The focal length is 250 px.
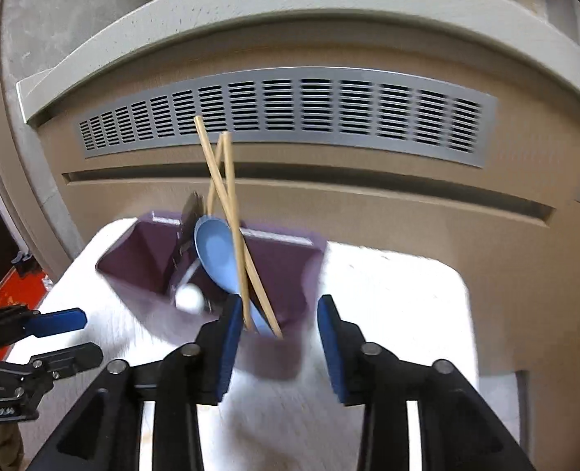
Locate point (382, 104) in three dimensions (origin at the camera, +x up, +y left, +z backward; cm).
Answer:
(12.2, -8.8, -20.3)

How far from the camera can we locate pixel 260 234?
19.3 cm

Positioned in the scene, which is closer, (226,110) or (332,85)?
(332,85)

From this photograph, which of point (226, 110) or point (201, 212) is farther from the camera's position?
point (226, 110)

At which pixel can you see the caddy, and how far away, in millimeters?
(137, 256), 219 millimeters

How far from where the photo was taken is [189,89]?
23.2 cm

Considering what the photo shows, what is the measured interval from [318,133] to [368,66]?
0.280ft

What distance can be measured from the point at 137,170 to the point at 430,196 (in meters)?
0.410

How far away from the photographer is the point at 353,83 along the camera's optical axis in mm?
198

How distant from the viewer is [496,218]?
23.1cm

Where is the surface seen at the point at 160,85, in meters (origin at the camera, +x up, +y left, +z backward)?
(0.179, 0.152, -0.233)

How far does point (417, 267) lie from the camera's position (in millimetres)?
280

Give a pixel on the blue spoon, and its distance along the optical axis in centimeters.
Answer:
(215,252), 19.0 centimeters

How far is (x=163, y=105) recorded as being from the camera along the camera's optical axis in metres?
0.249

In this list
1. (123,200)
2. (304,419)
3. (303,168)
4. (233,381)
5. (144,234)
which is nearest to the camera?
(304,419)

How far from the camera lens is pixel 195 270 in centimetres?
18.6

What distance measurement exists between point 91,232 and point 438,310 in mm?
690

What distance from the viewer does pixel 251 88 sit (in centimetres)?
22.2

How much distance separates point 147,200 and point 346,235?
307 mm
